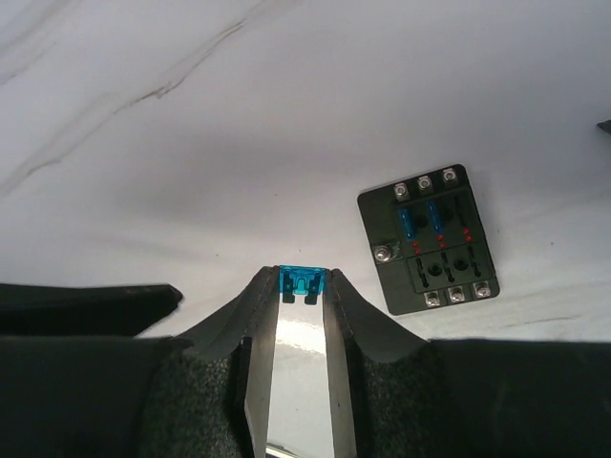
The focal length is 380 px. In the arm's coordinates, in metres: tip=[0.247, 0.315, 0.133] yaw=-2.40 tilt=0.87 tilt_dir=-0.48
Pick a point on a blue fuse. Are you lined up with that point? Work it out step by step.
Blue fuse: at (298, 281)
Spot straight below the gripper: (293, 276)
Error right in the image: about 0.004 m
Error up in the image: about -0.001 m
Image right, in the arm's axes = (cos(yaw), sin(yaw)) = (cos(-2.40), sin(-2.40)) = (-0.737, -0.675)
Image up, in the arm's axes = (-sin(yaw), cos(yaw)) = (0.675, -0.737)
Move = error right * image right + error up * image up = 0.004 * (-0.737, -0.675) + (-0.001) * (0.675, -0.737) = (-0.004, -0.002) m
Goal = tip + move = (0.247, 0.315) + (-0.004, -0.002) = (0.243, 0.313) m
Distance to move = sqrt((-0.004)^2 + (-0.002)^2) = 0.004 m
Lined up (within 0.02 m)? 0.004 < 0.02, so yes
